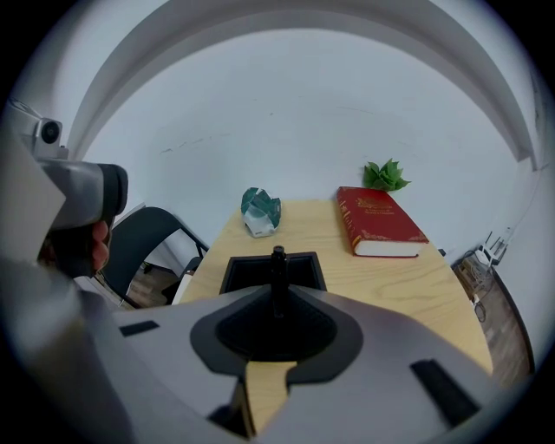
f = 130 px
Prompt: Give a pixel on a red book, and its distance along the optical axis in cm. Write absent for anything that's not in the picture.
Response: [377, 222], 26.9 centimetres

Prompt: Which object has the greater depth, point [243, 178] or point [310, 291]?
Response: point [243, 178]

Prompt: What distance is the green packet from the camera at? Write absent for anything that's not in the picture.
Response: 29.5 centimetres

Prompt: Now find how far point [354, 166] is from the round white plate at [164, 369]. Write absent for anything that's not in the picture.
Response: absent

